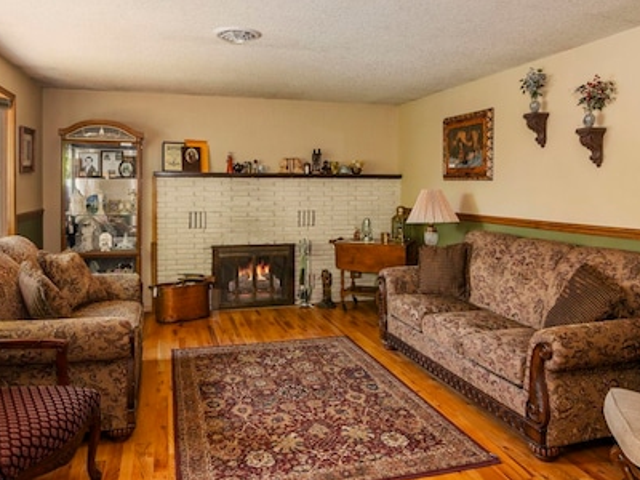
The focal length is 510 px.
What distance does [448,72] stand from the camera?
4476 mm

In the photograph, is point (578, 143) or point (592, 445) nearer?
point (592, 445)

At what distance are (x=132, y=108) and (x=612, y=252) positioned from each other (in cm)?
473

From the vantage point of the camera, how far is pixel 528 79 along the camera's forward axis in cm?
398

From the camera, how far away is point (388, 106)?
635 centimetres

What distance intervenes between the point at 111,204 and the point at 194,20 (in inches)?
117

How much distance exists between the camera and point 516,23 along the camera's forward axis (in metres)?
3.12

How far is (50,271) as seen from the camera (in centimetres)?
356

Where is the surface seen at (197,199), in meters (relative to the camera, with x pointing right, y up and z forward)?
(-1.37, 0.47, 5.70)

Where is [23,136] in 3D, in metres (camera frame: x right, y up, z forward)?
(-2.67, 0.93, 4.53)

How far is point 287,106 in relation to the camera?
599 cm

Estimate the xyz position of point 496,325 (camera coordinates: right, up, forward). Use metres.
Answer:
(1.18, -0.57, 3.51)

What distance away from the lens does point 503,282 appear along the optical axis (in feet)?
12.8

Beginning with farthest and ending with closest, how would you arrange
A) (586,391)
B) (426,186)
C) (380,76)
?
(426,186) → (380,76) → (586,391)

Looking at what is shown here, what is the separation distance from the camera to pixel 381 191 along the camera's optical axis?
636 centimetres

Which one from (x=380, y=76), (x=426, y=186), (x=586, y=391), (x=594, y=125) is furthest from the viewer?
(x=426, y=186)

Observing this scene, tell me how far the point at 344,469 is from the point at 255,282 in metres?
3.54

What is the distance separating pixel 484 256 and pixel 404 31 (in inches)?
76.0

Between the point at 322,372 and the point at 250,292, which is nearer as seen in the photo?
the point at 322,372

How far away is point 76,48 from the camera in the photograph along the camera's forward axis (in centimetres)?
371

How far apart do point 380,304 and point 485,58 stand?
222 centimetres

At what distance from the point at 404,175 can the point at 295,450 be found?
4.20m

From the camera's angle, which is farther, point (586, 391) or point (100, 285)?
point (100, 285)
